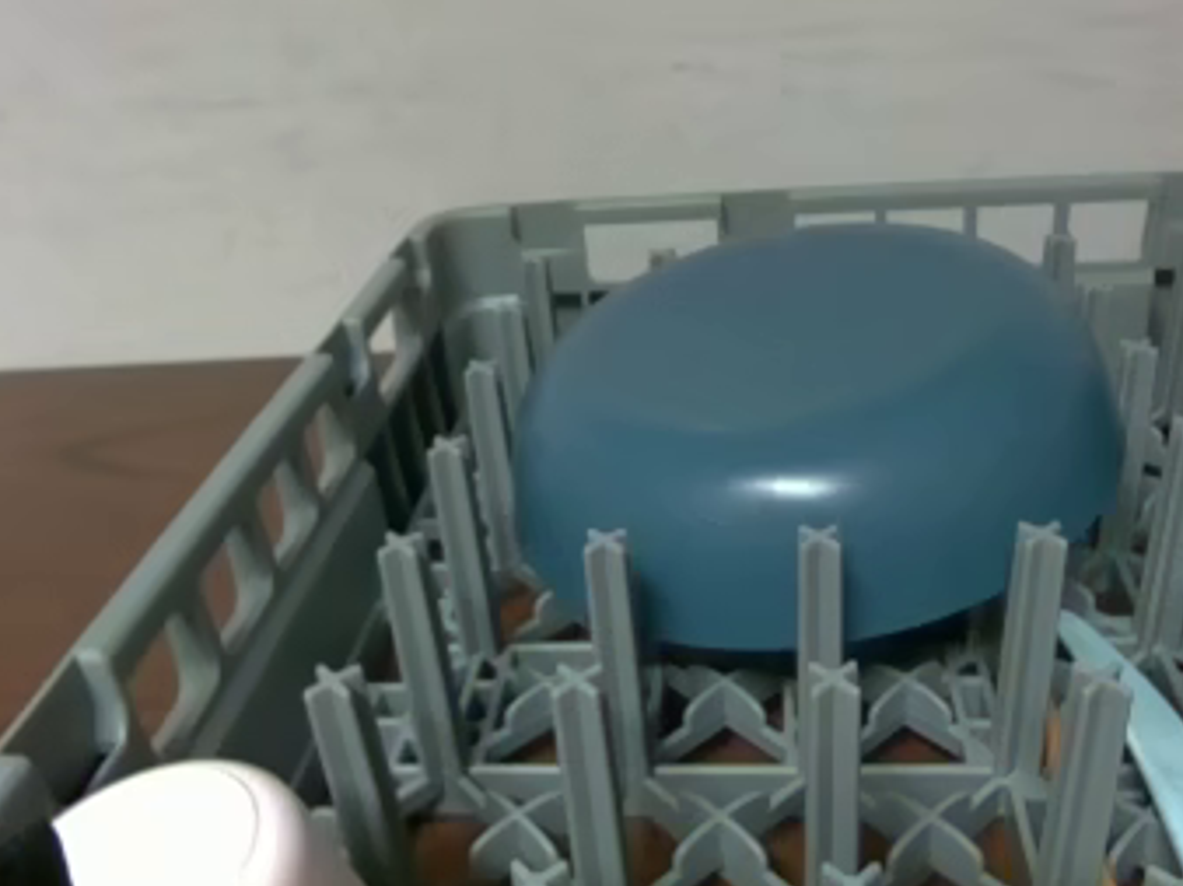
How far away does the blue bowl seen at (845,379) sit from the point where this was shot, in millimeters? 317 mm
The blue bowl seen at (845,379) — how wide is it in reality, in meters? 0.173 m
